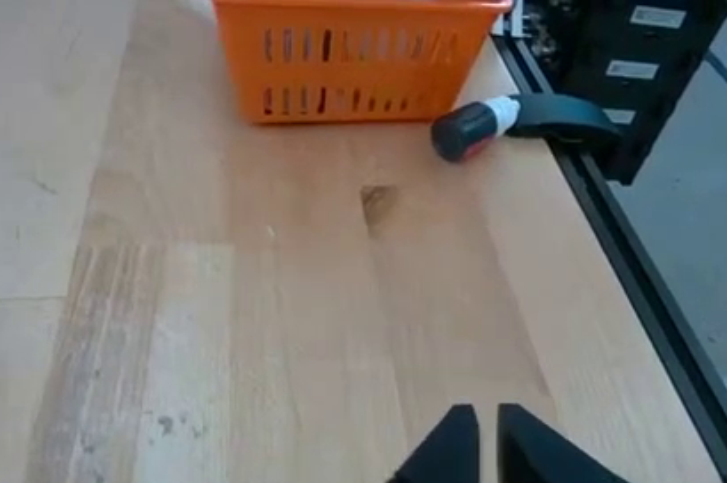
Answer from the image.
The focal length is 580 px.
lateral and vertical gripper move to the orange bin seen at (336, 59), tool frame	left: 4.6 cm and up: 7.6 cm
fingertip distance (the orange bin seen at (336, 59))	16.6 cm
